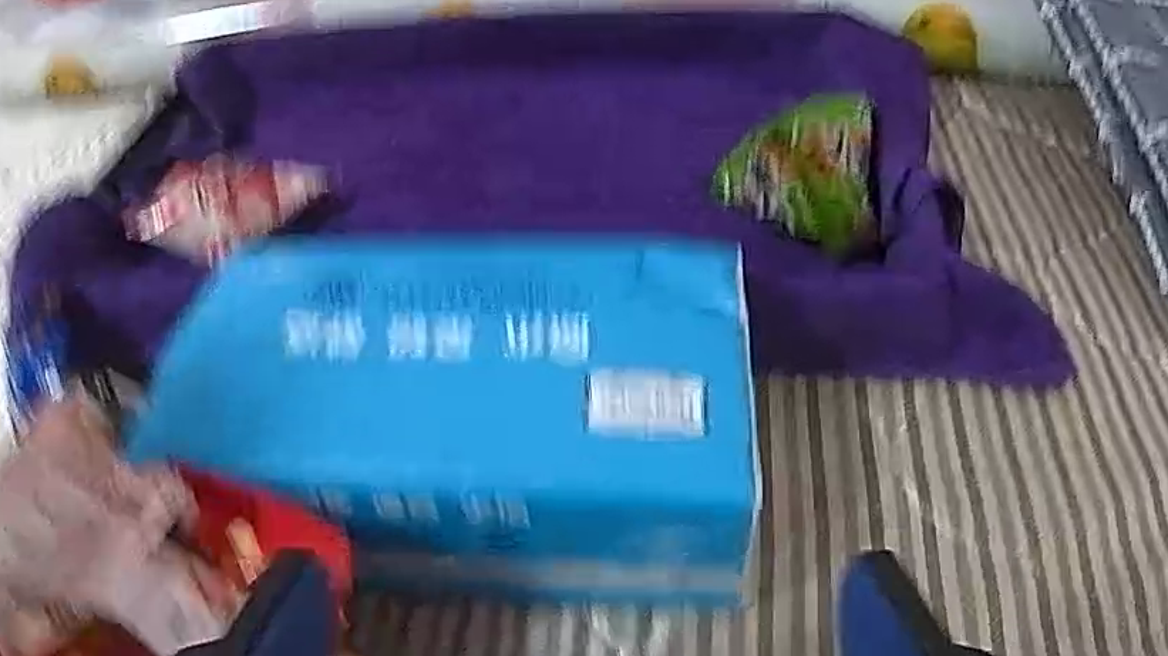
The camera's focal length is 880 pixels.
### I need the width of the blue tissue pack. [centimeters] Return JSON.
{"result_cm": 9.5}

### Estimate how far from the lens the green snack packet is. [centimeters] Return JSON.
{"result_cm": 27.3}

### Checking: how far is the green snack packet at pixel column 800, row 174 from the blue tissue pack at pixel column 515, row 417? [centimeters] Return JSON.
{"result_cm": 13.4}

